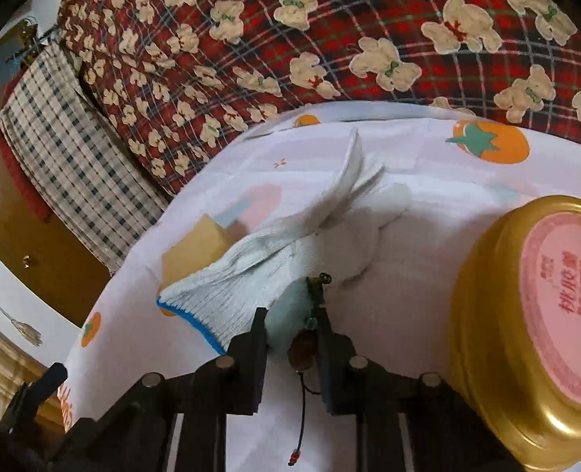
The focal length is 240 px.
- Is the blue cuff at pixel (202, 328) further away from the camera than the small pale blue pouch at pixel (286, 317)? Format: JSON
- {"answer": true}
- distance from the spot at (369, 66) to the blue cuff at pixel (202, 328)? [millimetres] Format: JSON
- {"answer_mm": 288}
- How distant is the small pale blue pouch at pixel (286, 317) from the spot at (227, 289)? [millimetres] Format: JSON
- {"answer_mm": 50}
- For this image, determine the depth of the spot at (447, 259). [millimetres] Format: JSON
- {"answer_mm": 120}
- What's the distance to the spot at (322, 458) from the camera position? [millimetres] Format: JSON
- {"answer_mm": 77}
